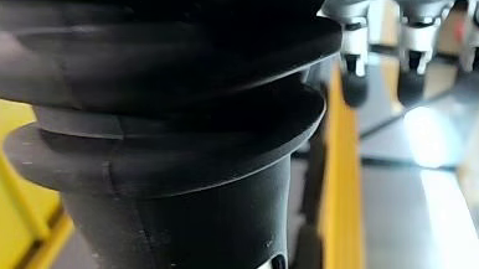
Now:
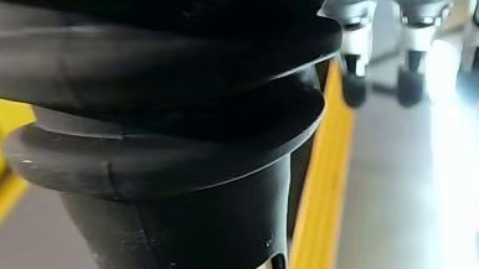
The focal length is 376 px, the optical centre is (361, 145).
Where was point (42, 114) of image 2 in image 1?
on the gripper
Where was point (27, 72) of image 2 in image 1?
on the gripper
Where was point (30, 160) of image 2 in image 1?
on the gripper
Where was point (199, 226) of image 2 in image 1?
on the gripper
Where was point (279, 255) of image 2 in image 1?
on the gripper
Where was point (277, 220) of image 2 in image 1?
on the gripper
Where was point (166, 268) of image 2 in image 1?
on the gripper
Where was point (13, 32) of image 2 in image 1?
on the gripper
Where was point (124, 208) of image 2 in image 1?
on the gripper
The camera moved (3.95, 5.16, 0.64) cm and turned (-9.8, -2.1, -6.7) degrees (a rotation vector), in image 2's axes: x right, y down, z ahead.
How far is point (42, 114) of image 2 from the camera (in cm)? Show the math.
Match in image 1: it moves with the camera, so can't triangulate
Estimated depth ≈ 5.7 cm
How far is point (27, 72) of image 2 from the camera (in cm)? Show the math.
Match in image 1: it moves with the camera, so can't triangulate
Estimated depth ≈ 5.0 cm
